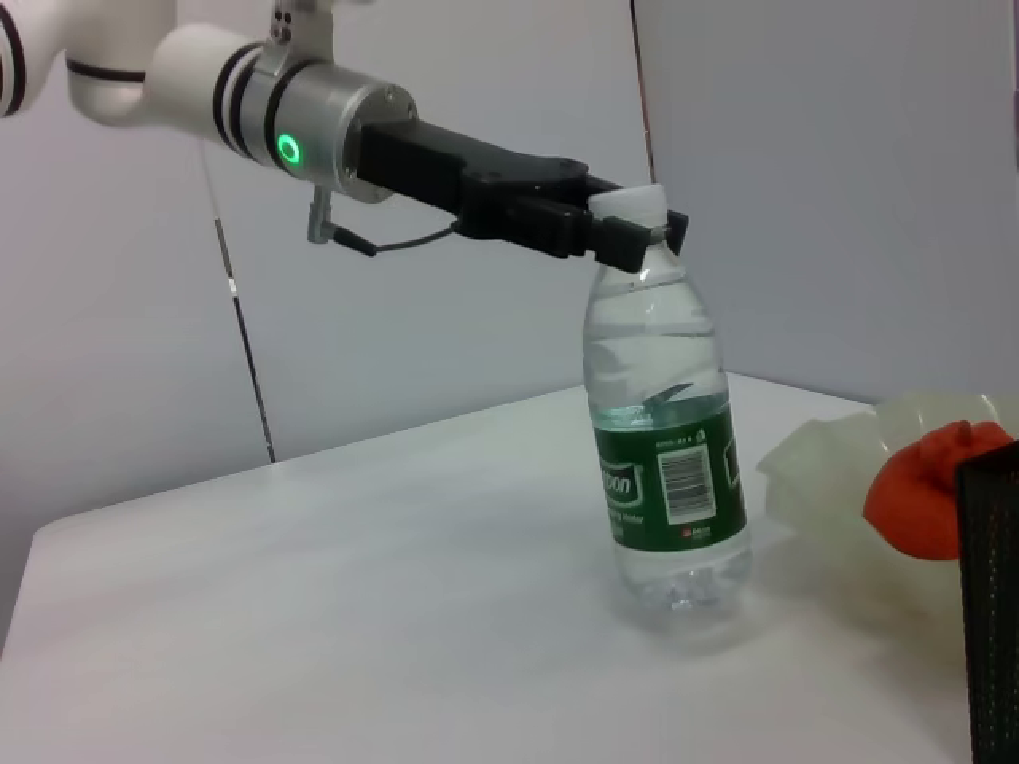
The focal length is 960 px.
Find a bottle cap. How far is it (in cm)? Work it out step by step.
Location: (642, 206)
Edge pixels: (588, 206), (666, 206)
Size in the image = 666 − 588 = 78 px
True size ≈ 3.3 cm
Distance = focal length × true size / size in the image = 960 × 3.3 / 78 = 40.6 cm
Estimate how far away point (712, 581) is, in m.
0.43
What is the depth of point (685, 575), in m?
0.43
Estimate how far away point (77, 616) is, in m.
0.57
